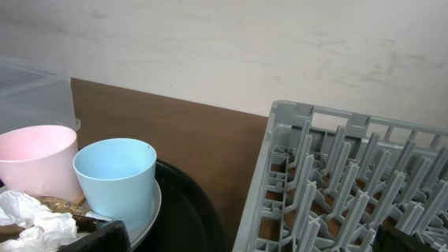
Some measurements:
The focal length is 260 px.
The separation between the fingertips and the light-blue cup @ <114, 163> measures 25 centimetres.
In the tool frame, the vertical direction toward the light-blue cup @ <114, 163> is down.
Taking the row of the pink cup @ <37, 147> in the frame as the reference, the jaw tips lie below it.
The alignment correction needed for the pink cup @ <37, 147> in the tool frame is 25 centimetres to the left and 6 centimetres down.
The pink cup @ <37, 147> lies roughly 31 centimetres from the fingertips.
